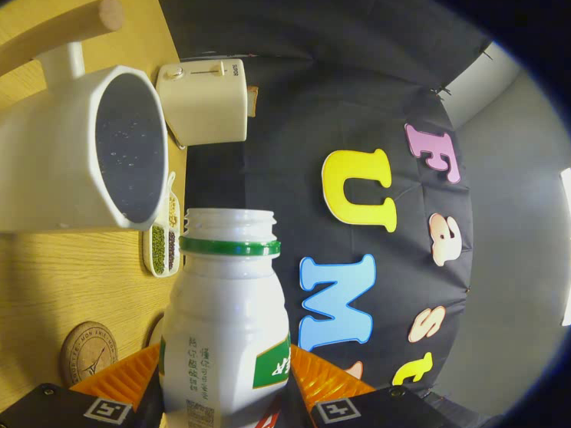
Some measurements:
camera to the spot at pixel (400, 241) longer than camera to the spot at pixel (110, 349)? yes
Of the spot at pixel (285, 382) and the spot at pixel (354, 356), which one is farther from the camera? the spot at pixel (354, 356)
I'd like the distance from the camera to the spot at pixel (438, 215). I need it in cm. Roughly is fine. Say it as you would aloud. eighty-eight centimetres
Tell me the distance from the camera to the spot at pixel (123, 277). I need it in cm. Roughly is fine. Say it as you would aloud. twenty-three centimetres
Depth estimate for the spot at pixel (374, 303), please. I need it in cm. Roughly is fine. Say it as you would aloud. seventy-seven centimetres
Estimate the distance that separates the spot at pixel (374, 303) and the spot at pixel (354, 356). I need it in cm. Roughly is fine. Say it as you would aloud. twenty-three centimetres
